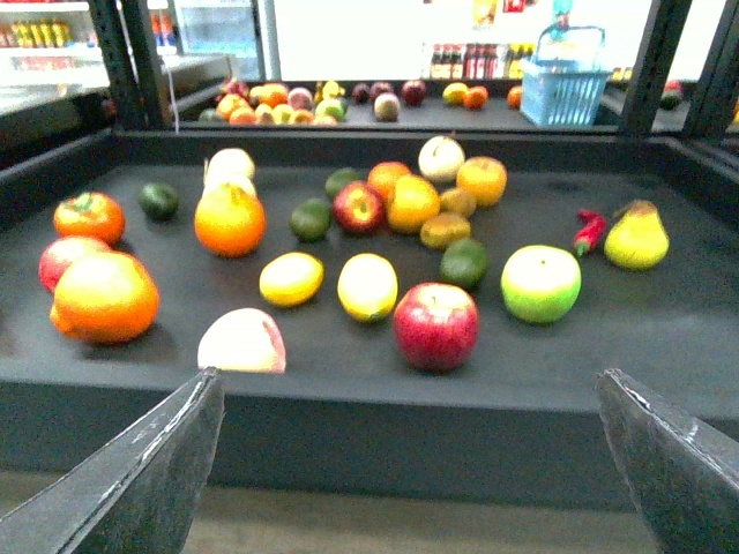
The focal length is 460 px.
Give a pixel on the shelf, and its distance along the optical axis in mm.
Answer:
(647, 347), 487 mm

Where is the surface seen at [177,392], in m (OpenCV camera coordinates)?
(-0.036, 0.021, 0.087)

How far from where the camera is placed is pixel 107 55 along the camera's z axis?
149.4cm

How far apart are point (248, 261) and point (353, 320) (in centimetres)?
21.7

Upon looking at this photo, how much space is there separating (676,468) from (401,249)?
610 mm

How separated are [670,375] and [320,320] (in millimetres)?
365

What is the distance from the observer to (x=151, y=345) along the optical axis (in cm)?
48.1

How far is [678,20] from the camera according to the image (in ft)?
4.443

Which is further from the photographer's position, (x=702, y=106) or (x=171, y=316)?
(x=702, y=106)

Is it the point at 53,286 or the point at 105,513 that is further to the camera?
the point at 53,286

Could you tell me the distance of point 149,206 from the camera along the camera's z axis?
0.745 meters

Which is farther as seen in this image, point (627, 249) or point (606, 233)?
point (606, 233)

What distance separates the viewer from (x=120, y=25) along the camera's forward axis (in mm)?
1492

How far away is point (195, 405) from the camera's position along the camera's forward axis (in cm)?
8.6

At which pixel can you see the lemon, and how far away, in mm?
(367, 287), 504 mm

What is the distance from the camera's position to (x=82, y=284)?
44.5 cm

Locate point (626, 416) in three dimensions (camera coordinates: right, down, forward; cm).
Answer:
(5.0, 2.6, 8.9)

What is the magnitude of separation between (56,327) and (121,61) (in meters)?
1.363

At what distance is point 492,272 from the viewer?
2.034ft
